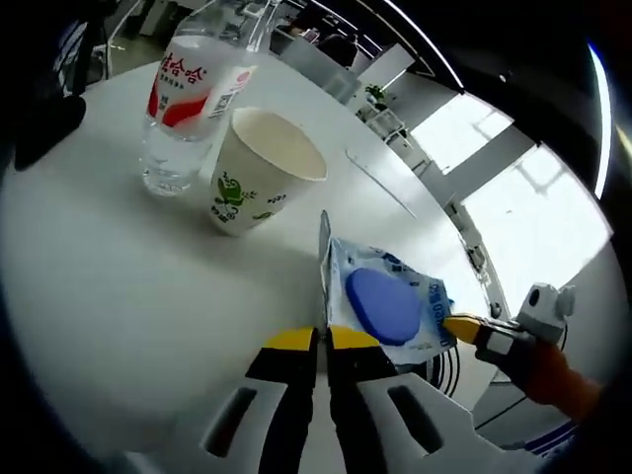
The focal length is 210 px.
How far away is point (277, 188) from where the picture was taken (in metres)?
0.117

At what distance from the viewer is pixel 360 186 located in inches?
15.63

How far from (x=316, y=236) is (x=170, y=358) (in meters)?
0.182

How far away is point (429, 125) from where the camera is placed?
361.5cm

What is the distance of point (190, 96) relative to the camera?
71 mm

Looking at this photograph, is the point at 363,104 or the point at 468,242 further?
the point at 363,104

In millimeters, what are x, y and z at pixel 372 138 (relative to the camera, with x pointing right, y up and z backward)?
(215, 412, -803)

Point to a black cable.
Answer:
(441, 365)

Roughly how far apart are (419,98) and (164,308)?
5980mm

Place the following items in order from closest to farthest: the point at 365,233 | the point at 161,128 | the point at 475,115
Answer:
the point at 161,128 → the point at 365,233 → the point at 475,115

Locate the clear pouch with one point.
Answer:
[380, 305]

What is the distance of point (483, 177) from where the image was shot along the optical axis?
2.296 metres

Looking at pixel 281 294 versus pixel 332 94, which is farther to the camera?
pixel 332 94

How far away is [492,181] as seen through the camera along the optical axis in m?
2.192

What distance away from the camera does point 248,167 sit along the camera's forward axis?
0.104 m

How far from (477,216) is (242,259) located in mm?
3080

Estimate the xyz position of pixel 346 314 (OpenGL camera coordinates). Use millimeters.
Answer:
(20, -66, -166)

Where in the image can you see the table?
[118,286]

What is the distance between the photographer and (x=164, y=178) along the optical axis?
0.113 m

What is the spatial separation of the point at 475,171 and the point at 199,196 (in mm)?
3478
